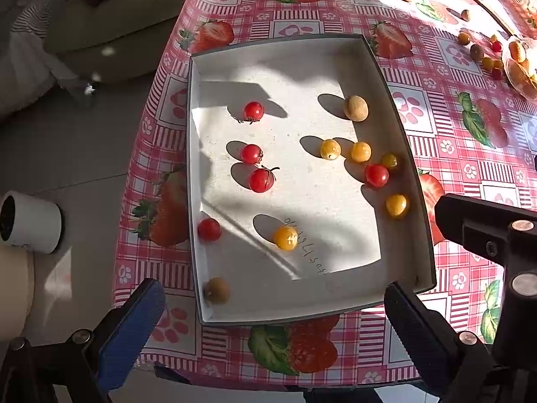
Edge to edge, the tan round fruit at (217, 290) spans 2.4 centimeters.
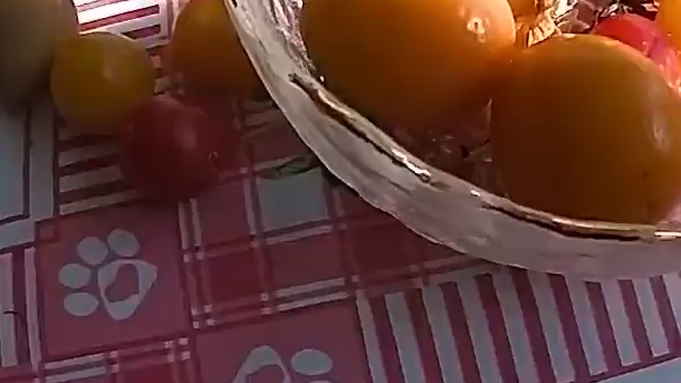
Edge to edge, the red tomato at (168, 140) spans 2.0 centimeters.
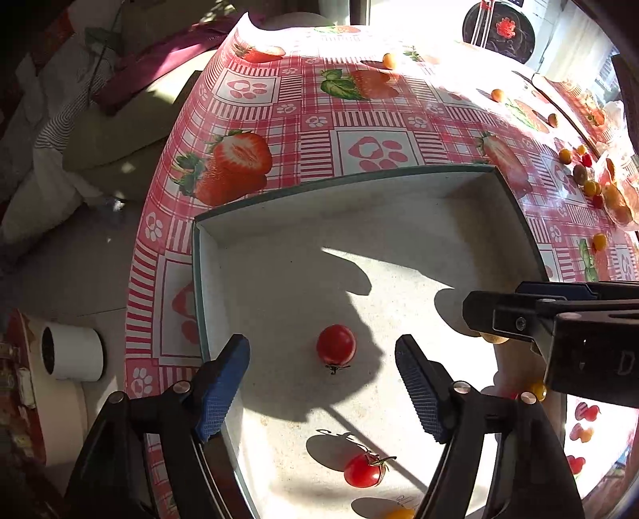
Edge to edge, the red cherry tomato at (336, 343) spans 2.1 centimeters.
